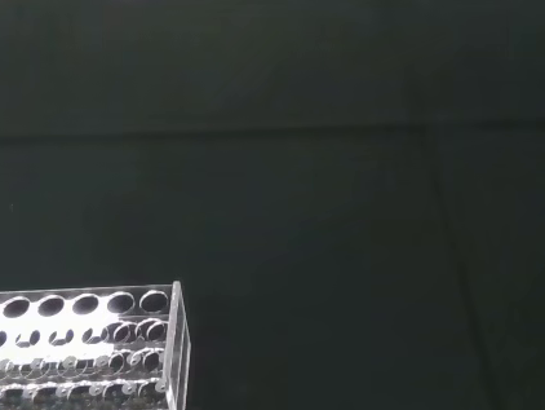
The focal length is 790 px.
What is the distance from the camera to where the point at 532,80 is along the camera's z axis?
0.856 metres

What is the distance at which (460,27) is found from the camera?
0.939 m

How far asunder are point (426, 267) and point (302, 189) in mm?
142

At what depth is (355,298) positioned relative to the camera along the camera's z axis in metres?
0.645

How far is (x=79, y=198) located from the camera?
739 mm

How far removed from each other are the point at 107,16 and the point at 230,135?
11.42 inches

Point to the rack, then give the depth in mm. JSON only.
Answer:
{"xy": [41, 365], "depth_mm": 564}

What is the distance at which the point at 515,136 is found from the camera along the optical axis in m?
0.788

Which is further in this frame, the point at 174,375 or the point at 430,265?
the point at 430,265

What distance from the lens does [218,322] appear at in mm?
632

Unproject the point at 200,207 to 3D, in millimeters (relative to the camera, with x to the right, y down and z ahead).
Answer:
(-66, 2, 727)

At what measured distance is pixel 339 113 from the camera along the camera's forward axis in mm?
823

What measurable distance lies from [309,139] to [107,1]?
1.238 feet

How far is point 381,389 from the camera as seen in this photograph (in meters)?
0.583

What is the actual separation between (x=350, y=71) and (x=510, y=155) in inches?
8.27

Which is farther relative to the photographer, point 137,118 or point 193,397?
point 137,118

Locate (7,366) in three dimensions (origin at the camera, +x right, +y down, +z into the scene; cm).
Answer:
(-18.5, 11.3, 56.6)

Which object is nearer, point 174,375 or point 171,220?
point 174,375
